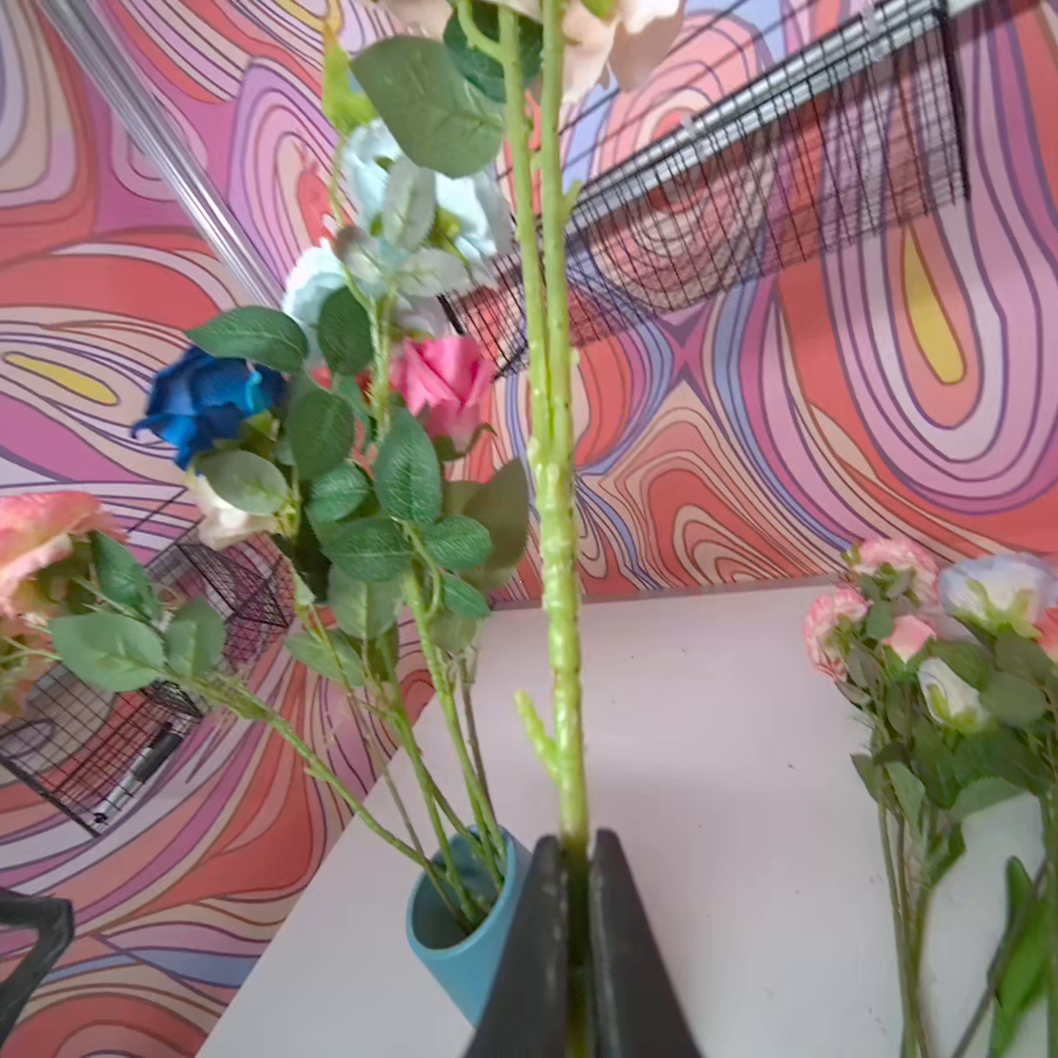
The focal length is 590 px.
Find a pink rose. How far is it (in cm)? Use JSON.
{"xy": [441, 372], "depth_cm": 29.1}
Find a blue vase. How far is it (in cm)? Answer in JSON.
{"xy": [458, 957], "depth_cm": 30.0}
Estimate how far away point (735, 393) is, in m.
0.65
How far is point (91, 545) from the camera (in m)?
0.34
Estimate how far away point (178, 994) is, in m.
0.67
